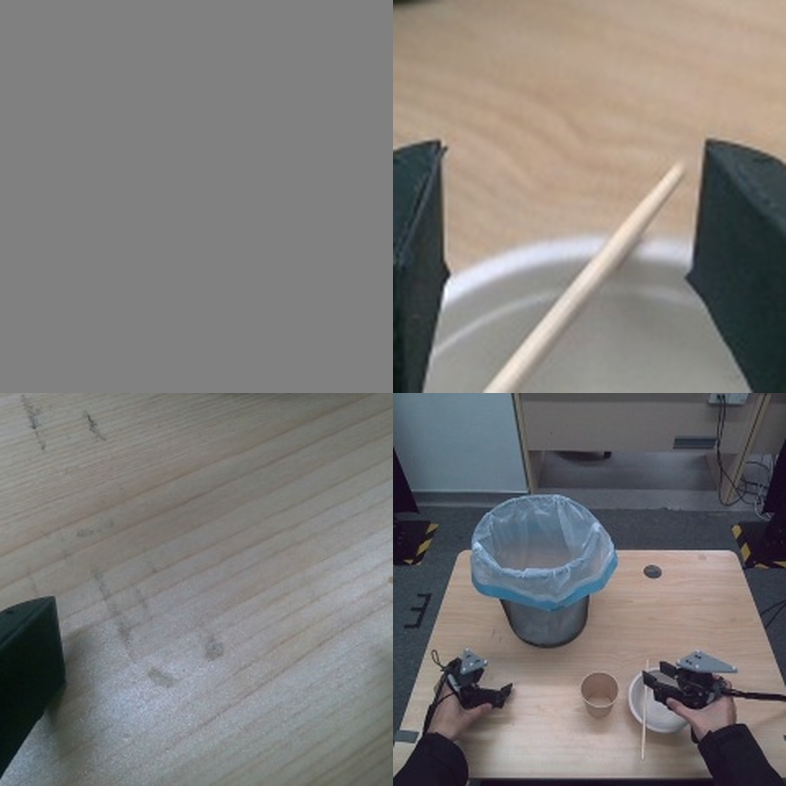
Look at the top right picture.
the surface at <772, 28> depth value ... 264 mm
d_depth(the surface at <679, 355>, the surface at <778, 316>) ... 85 mm
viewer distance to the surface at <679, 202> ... 220 mm
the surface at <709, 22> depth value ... 269 mm
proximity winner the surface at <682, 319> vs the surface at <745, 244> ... the surface at <745, 244>
